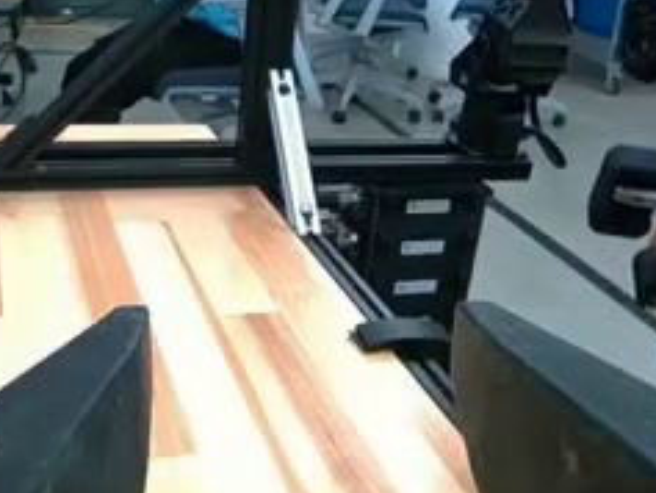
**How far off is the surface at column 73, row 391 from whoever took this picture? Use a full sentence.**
The estimated depth of the surface at column 73, row 391 from the camera is 7.8 centimetres.

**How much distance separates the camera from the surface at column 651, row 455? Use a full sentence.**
The surface at column 651, row 455 lies at roughly 7.1 centimetres from the camera.

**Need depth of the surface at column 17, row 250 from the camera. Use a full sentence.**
From the lens, the surface at column 17, row 250 is about 63.2 centimetres away.

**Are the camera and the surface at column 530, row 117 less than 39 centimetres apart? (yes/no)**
No.

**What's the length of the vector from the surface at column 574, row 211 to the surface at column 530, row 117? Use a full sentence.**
The distance from the surface at column 574, row 211 to the surface at column 530, row 117 is 255.3 centimetres.

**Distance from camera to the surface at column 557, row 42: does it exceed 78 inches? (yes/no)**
No.

